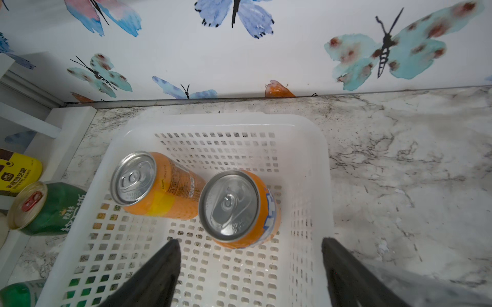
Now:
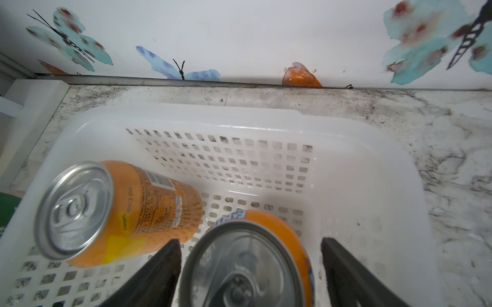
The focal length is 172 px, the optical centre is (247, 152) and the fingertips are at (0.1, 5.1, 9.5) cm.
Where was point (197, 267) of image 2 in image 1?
[207, 195]
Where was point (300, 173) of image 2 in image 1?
[272, 154]
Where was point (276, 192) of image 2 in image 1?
[260, 173]
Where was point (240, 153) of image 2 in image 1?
[231, 144]
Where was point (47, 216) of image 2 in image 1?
[116, 183]
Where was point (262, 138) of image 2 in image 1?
[243, 131]
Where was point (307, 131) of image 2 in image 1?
[269, 123]
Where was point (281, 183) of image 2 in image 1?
[262, 164]
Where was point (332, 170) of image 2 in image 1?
[289, 147]
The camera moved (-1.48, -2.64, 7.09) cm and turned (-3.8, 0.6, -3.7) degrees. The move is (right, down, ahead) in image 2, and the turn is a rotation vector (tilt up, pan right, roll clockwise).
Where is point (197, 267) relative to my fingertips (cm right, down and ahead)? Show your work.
Same point in image 1: (207, 195)
Lens distortion: small
Corrected for the turn = (207, 195) rotated by (3.8, -0.6, 3.7) degrees = (203, 180)
Shift in y = 180 - 267 = -87 px
Pixels from centre = 180 - 152 = 28 px
Depth = (focal length × move down - pixels from centre × move ahead) / shift = (172 × (-2.64) - 28 × 7.09) / (-87) = (-454.08 - 198.52) / (-87) = -652.6 / (-87) = 7.5 cm
Right of the camera ≈ -2.2 cm
Down from the camera ≈ 4.7 cm
From the fingertips = (right, down, depth) - fingertips = (-2.2, 4.7, 7.5) - (0.1, 5.1, 9.5) = (-2.3, -0.4, -2.0) cm
Between the fingers? maybe
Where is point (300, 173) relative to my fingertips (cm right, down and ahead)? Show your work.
Same point in image 1: (272, 154)
Lens distortion: small
Corrected for the turn = (272, 154) rotated by (3.8, -0.6, 3.7) degrees = (270, 144)
Shift in x = 270 - 300 = -30 px
Pixels from centre = 270 - 247 = 23 px
Depth = (focal length × move right - pixels from centre × move ahead) / shift = (172 × (-1.48) - 23 × 7.09) / (-30) = (-254.56 - 163.07) / (-30) = -417.63 / (-30) = 13.9 cm
Right of the camera = (x - centre x) × depth / focal length = (300 - 247) × 13.9 / 172 = 4.3 cm
Down from the camera = (y - centre y) × depth / focal length = (173 - 152) × 13.9 / 172 = 1.7 cm
From the fingertips = (right, down, depth) - fingertips = (4.3, 1.7, 13.9) - (0.1, 5.1, 9.5) = (4.2, -3.4, 4.4) cm
Between the fingers? no
